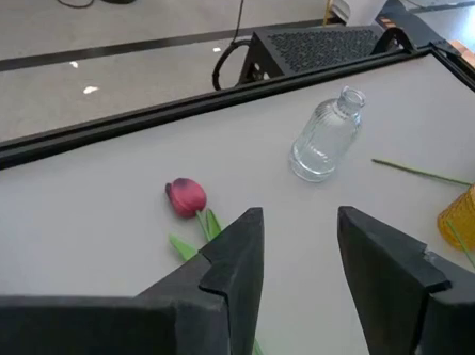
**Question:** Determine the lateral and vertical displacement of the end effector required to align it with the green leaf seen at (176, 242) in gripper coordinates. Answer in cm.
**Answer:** left by 10.0 cm, down by 13.4 cm

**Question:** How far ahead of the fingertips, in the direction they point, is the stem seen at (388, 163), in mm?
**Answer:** ~391 mm

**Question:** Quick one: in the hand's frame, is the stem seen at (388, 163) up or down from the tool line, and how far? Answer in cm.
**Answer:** down by 11.7 cm

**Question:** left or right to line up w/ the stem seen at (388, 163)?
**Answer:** right

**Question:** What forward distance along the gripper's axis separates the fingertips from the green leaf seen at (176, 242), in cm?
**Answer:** ~20.2 cm

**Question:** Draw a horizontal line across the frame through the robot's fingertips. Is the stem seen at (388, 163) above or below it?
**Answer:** above

